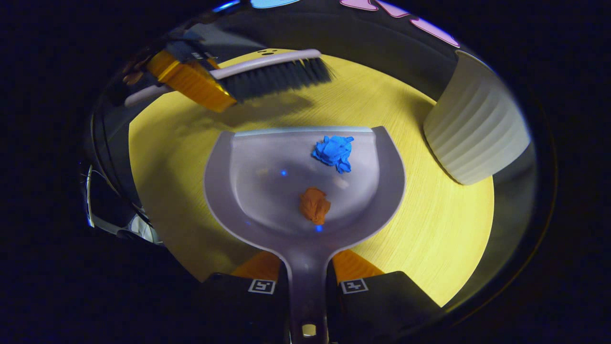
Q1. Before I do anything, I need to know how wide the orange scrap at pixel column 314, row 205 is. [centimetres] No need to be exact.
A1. 3 centimetres

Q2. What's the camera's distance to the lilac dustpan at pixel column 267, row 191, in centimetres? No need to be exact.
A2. 15 centimetres

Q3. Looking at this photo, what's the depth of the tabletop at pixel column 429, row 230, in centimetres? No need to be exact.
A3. 13 centimetres

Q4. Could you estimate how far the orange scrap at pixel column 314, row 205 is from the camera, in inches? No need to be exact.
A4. 6 inches

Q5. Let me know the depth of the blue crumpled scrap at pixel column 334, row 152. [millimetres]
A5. 159 millimetres

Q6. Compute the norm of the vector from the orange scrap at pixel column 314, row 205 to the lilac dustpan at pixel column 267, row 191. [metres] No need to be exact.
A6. 0.05 metres

